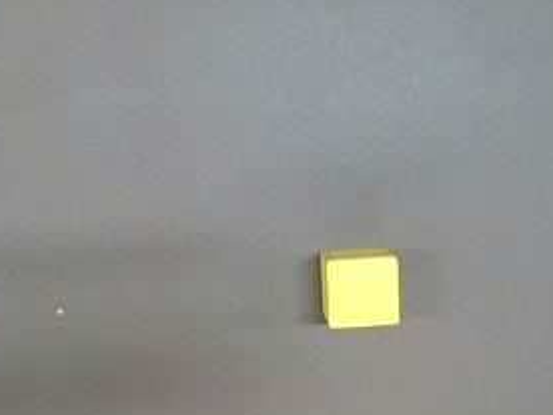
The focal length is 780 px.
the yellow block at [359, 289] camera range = 55 centimetres
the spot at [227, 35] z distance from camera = 57 centimetres
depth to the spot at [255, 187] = 58 centimetres
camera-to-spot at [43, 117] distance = 57 centimetres
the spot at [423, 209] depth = 59 centimetres
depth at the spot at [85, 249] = 58 centimetres
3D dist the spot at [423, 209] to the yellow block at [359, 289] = 9 centimetres
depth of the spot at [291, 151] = 58 centimetres
